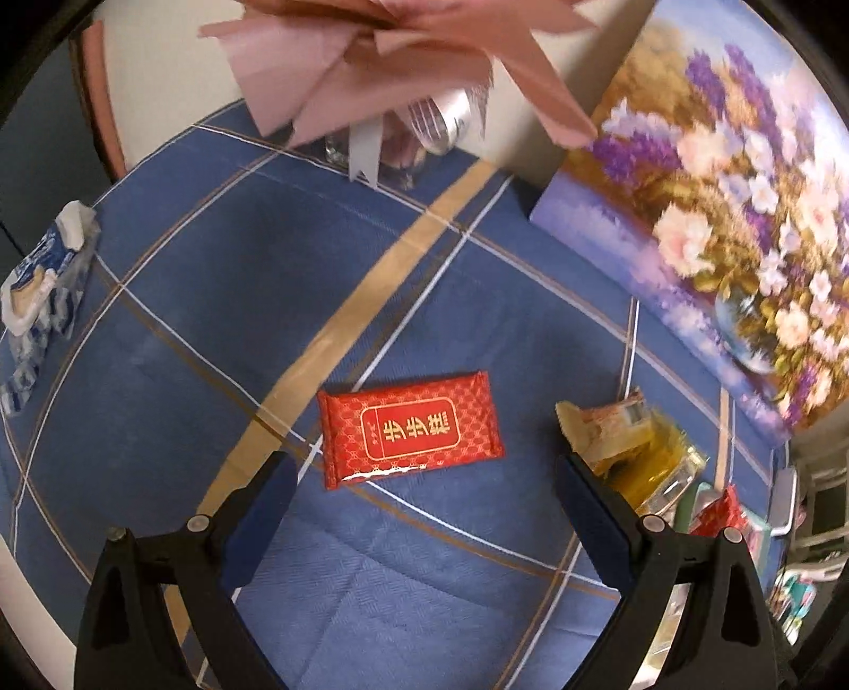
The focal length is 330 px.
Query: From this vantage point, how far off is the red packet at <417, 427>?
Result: 19.9 centimetres
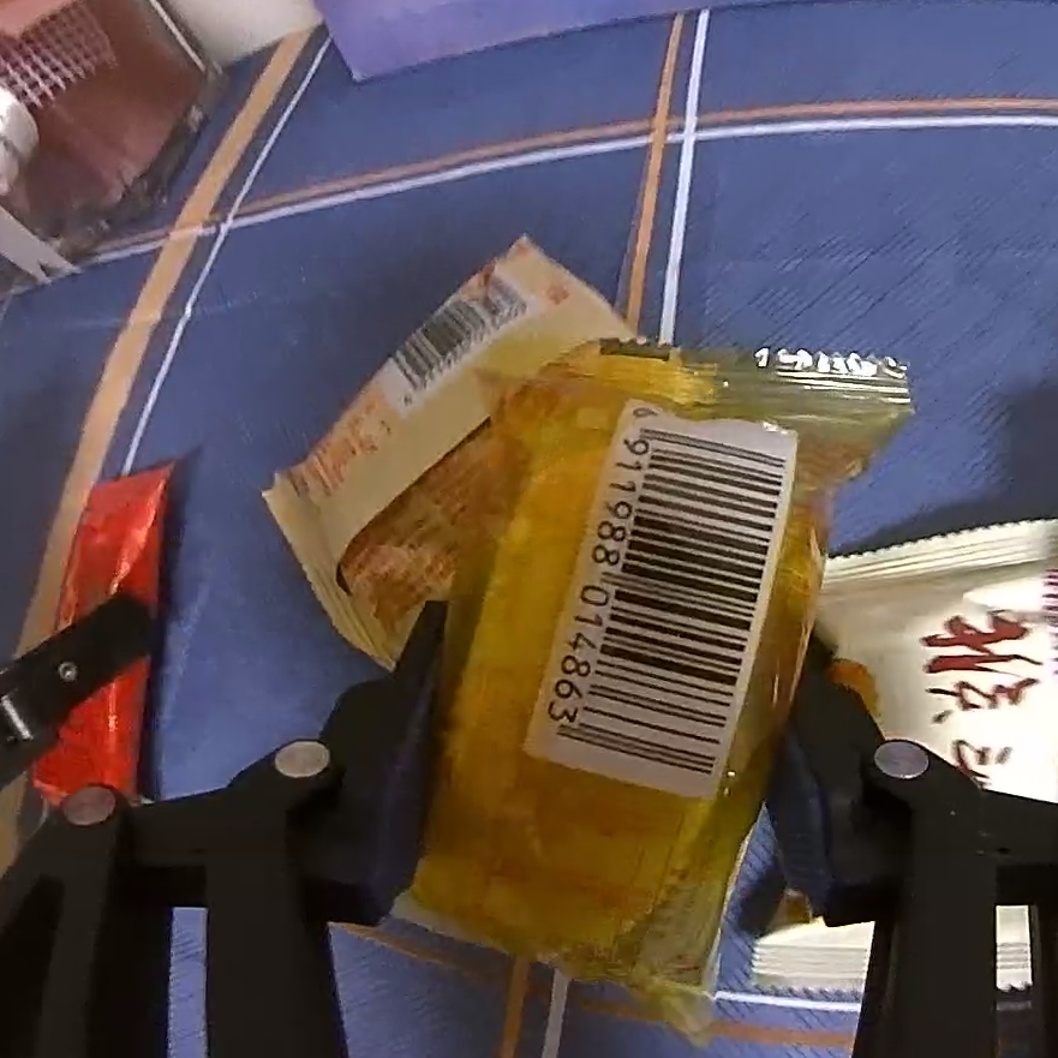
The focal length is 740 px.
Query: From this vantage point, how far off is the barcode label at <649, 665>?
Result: 8.5 centimetres
